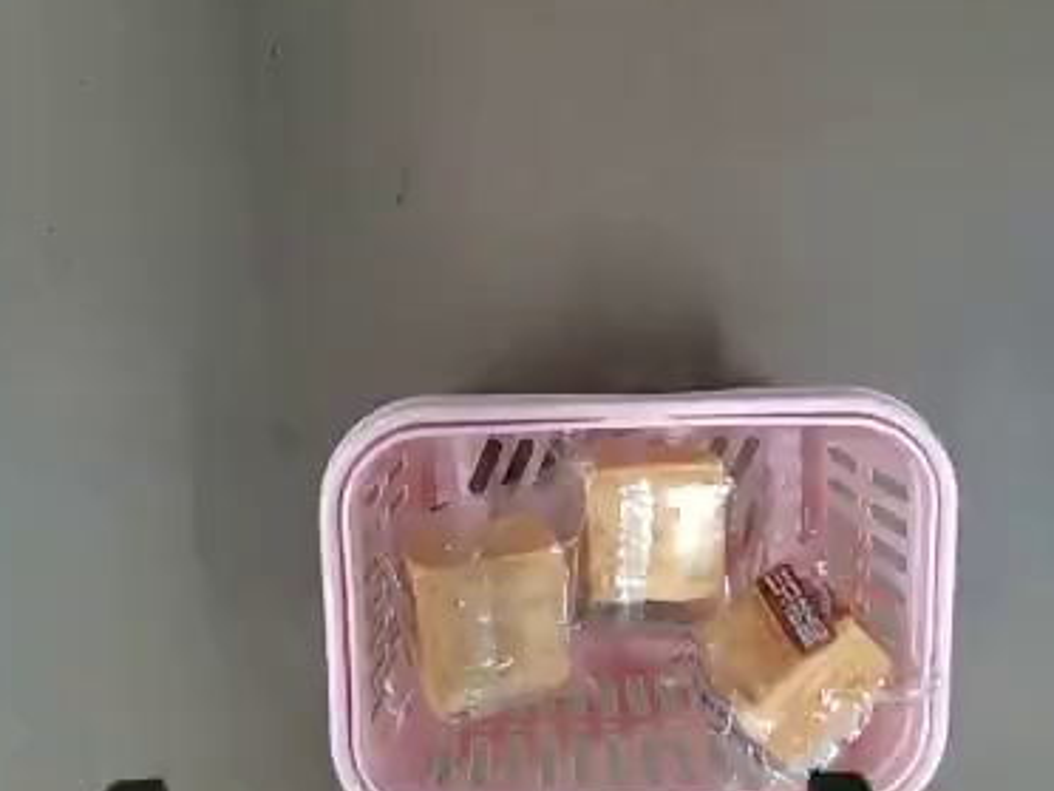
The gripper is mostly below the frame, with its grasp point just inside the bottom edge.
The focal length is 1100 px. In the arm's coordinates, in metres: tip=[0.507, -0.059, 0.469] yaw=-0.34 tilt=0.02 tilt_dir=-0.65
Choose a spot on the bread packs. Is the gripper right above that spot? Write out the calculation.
Bread packs: at (627, 579)
Spot straight below the gripper: (530, 397)
Gap right in the image ~ 0.048 m
Gap up in the image ~ -0.078 m
Image right, in the arm's axes = (cos(yaw), sin(yaw)) = (cos(-0.34), sin(-0.34)) = (0.943, -0.333)
Image up, in the arm's axes = (-sin(yaw), cos(yaw)) = (0.333, 0.943)
Move = gap right * image right + gap up * image up = 0.048 * (0.943, -0.333) + (-0.078) * (0.333, 0.943) = (0.019, -0.090) m
New position = tip + move = (0.507, -0.059) + (0.019, -0.090) = (0.526, -0.149) m
Distance to move = sqrt(0.019**2 + (-0.090)**2) = 0.092 m
Lined up (within 0.02 m)? 0.092 >= 0.02, so no
